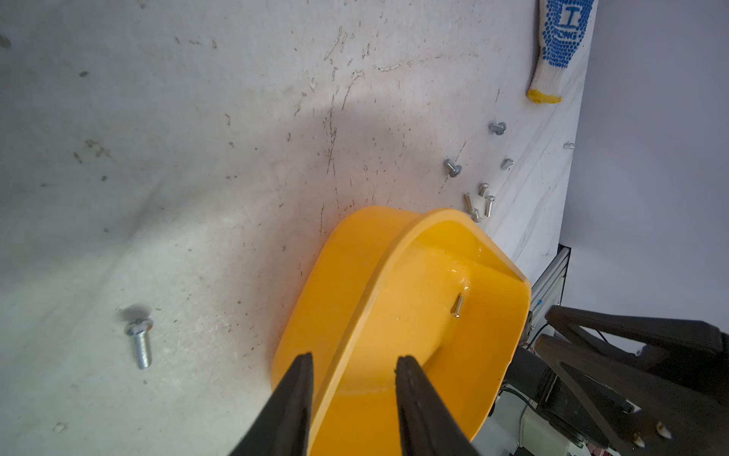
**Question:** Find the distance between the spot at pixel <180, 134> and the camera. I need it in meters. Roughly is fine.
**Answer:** 0.11 m.

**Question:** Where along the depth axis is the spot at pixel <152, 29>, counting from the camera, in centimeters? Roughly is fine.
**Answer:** 10 cm.

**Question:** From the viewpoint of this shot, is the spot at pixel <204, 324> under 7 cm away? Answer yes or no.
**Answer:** No.

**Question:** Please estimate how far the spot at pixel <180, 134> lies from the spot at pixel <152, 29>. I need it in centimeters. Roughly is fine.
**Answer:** 4 cm.

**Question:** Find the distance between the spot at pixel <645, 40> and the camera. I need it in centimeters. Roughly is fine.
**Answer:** 37 cm.

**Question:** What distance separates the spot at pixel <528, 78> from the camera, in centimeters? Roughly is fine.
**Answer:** 28 cm.

